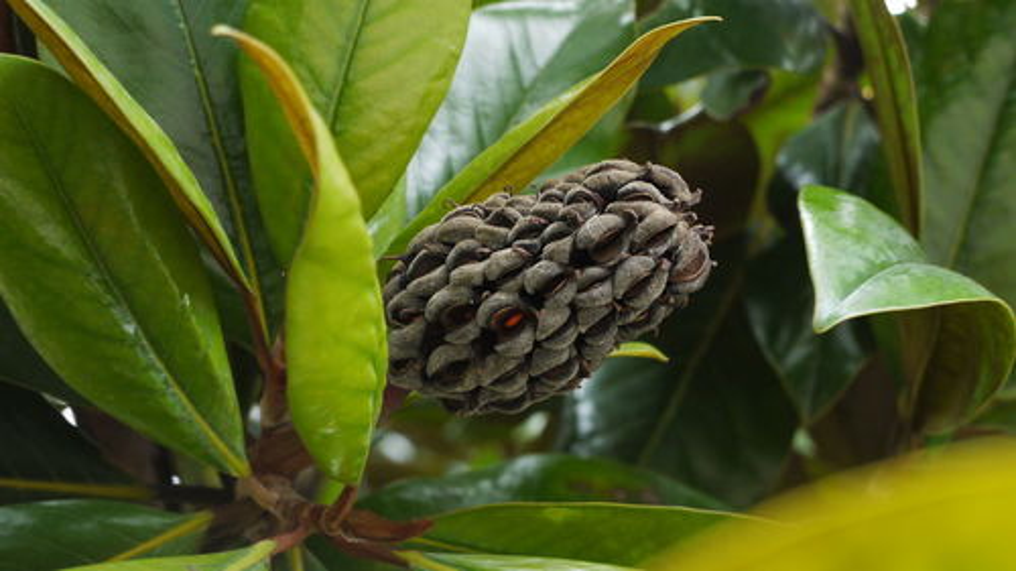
gripper aperture needed for the magnolia seed cone?
=> ~56 mm.
The magnolia seed cone — real length?
=> ~99 mm.
Depth of the magnolia seed cone from the viewer?
=> ~544 mm.
In this picture, how far from the camera is the yellow-green leaf @ (x=330, y=295)?
=> ~503 mm.
If I drew a straight line from the yellow-green leaf @ (x=330, y=295) to the magnolia seed cone @ (x=543, y=287), how long would it be?
=> ~69 mm.
